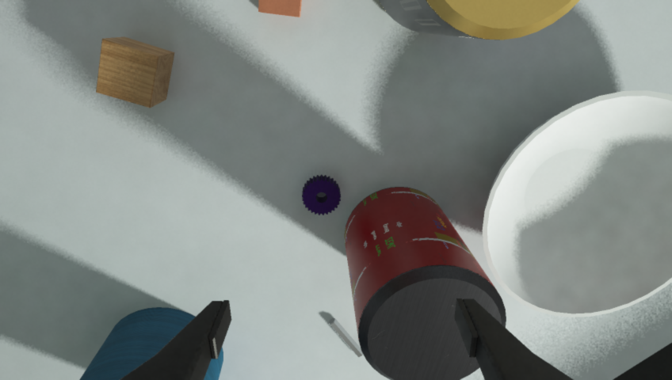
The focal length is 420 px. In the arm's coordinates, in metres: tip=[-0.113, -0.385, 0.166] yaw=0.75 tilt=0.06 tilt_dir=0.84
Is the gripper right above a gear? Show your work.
Gear: pixel (321, 202)
Going straight down, the gripper lands at: (327, 157)
Error right in the image ≈ -0.005 m
Error up in the image ≈ -0.028 m
Image right, in the arm's axes = (cos(yaw), sin(yaw)) = (cos(0.75), sin(0.75)) = (0.732, 0.682)
Image up, in the arm's axes = (-sin(yaw), cos(yaw)) = (-0.682, 0.732)
Move = error right · image right + error up · image up = -0.005 · (0.732, 0.682) + (-0.028) · (-0.682, 0.732) = (0.015, -0.024) m
New position = tip + move = (-0.113, -0.385) + (0.015, -0.024) = (-0.098, -0.409) m
Length of the move = √(0.015² + (-0.024)²) = 0.028 m
Lined up (within 0.02 m)? 0.028 ≥ 0.02, so no
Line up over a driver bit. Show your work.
Driver bit: pixel (345, 336)
Going straight down, the gripper lands at: (327, 157)
Error right in the image ≈ 0.012 m
Error up in the image ≈ -0.146 m
Image right, in the arm's axes = (cos(yaw), sin(yaw)) = (cos(0.75), sin(0.75)) = (0.732, 0.682)
Image up, in the arm's axes = (-sin(yaw), cos(yaw)) = (-0.682, 0.732)
Move = error right · image right + error up · image up = 0.012 · (0.732, 0.682) + (-0.146) · (-0.682, 0.732) = (0.108, -0.099) m
New position = tip + move = (-0.113, -0.385) + (0.108, -0.099) = (-0.005, -0.484) m
Length of the move = √(0.108² + (-0.099)²) = 0.147 m
Lined up to begin with (within 0.02 m)? 0.147 ≥ 0.02, so no
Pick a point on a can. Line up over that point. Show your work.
Can: pixel (413, 286)
Going straight down, the gripper lands at: (327, 157)
Error right in the image ≈ 0.035 m
Error up in the image ≈ -0.028 m
Image right, in the arm's axes = (cos(yaw), sin(yaw)) = (cos(0.75), sin(0.75)) = (0.732, 0.682)
Image up, in the arm's axes = (-sin(yaw), cos(yaw)) = (-0.682, 0.732)
Move = error right · image right + error up · image up = 0.035 · (0.732, 0.682) + (-0.028) · (-0.682, 0.732) = (0.045, 0.003) m
New position = tip + move = (-0.113, -0.385) + (0.045, 0.003) = (-0.068, -0.382) m
Length of the move = √(0.045² + 0.003²) = 0.045 m
Lined up to begin with (within 0.02 m)? 0.045 ≥ 0.02, so no
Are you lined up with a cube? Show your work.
Cube: pixel (134, 71)
Going straight down, the gripper lands at: (327, 157)
Error right in the image ≈ -0.105 m
Error up in the image ≈ 0.061 m
Image right, in the arm's axes = (cos(yaw), sin(yaw)) = (cos(0.75), sin(0.75)) = (0.732, 0.682)
Image up, in the arm's axes = (-sin(yaw), cos(yaw)) = (-0.682, 0.732)
Move = error right · image right + error up · image up = -0.105 · (0.732, 0.682) + 0.061 · (-0.682, 0.732) = (-0.118, -0.027) m
New position = tip + move = (-0.113, -0.385) + (-0.118, -0.027) = (-0.231, -0.412) m
Length of the move = √((-0.118)² + (-0.027)²) = 0.121 m
Lined up (within 0.02 m)? 0.121 ≥ 0.02, so no
